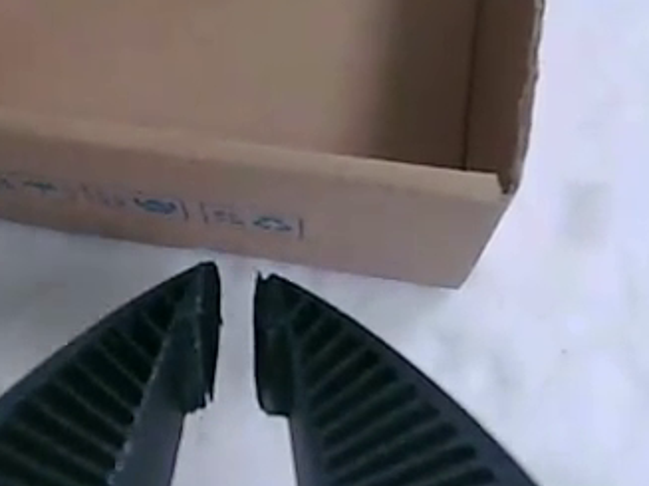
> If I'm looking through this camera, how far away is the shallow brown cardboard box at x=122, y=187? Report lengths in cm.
17.4 cm
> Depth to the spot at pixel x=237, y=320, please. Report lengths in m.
0.193 m
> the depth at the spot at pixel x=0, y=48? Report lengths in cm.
22.7 cm
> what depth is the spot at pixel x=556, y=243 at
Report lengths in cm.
20.9 cm
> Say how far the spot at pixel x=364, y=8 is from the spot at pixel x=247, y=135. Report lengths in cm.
4.8 cm
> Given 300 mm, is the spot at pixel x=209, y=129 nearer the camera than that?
yes
